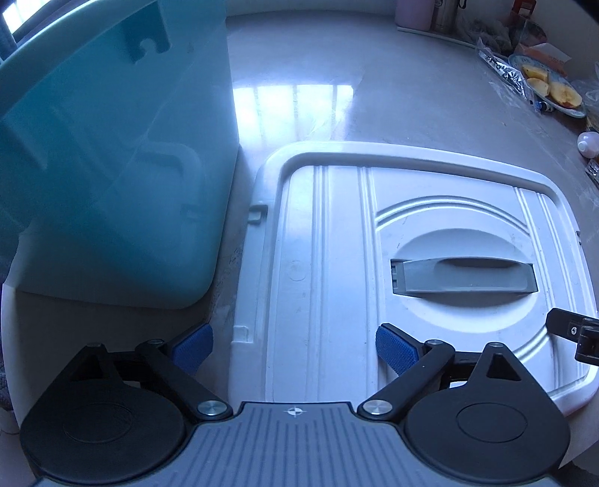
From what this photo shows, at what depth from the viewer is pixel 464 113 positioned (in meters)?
0.265

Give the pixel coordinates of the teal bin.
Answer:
(112, 168)

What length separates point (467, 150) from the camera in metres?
0.233

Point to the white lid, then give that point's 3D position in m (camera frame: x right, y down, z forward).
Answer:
[374,244], at (0.049, -0.011, 0.177)

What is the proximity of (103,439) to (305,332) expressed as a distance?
0.405ft

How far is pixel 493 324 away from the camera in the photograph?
14.4cm

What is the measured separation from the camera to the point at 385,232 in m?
0.180

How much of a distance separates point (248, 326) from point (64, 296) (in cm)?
15.3

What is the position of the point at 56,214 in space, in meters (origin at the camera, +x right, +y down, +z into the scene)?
(-0.084, -0.016, 0.071)

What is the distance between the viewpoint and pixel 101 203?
0.077 m

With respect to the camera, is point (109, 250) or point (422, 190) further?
point (422, 190)

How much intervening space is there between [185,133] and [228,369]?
132mm

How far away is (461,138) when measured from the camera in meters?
0.242

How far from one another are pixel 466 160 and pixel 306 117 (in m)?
0.157

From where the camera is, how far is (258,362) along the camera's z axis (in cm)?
14.8

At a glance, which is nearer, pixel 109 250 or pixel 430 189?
pixel 109 250

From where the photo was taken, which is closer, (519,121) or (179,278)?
(179,278)

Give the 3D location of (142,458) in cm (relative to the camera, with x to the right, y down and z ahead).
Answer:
(-3.1, 4.0, 4.0)

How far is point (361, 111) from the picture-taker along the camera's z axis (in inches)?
10.23
